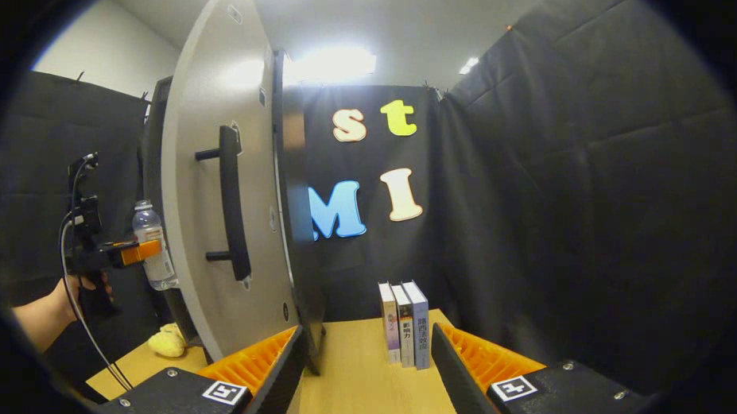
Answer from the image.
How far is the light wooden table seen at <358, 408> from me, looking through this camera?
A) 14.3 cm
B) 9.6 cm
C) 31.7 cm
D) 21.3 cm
D
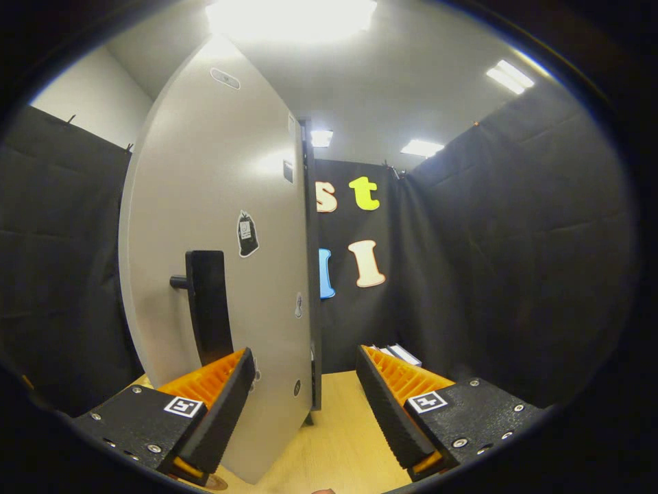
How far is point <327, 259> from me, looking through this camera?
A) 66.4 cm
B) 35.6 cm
A
